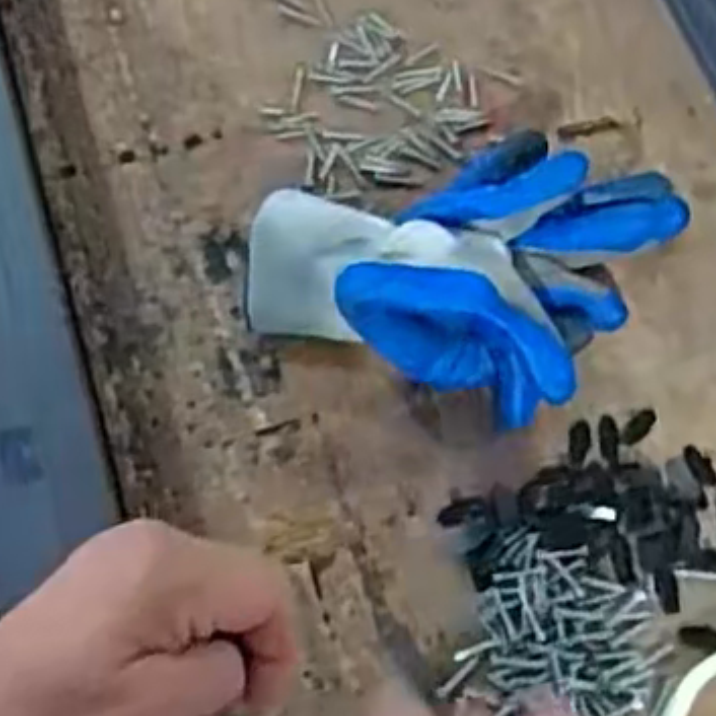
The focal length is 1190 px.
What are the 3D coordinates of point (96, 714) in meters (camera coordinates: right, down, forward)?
(-0.083, 0.114, 0.396)

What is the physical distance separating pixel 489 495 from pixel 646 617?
0.291 feet

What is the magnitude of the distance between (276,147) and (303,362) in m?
0.13

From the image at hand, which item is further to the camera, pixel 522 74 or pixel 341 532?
pixel 522 74

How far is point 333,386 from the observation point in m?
0.57

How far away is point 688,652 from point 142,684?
0.25 m

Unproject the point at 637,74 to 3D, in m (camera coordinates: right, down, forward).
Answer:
(0.157, -0.159, 0.650)

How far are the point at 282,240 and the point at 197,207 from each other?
0.07m

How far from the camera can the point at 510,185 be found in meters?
0.55

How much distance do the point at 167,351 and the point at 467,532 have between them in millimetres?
168

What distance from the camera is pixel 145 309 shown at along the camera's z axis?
592mm

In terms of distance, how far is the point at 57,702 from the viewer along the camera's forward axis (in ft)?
1.30

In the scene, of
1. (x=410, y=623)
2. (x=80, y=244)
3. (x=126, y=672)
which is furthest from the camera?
(x=80, y=244)

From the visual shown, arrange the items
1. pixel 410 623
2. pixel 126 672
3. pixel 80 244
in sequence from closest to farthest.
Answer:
pixel 126 672 < pixel 410 623 < pixel 80 244

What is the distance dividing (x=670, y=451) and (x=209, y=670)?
0.26 m

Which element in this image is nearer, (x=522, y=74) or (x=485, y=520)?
(x=485, y=520)

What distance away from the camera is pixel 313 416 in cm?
57.0

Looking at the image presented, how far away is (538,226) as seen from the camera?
1.815 feet

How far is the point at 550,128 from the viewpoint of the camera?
25.46 inches

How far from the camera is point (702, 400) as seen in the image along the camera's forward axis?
0.58m

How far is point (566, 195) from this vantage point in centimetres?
55.3

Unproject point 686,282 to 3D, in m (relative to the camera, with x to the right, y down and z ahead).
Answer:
(0.169, -0.038, 0.600)
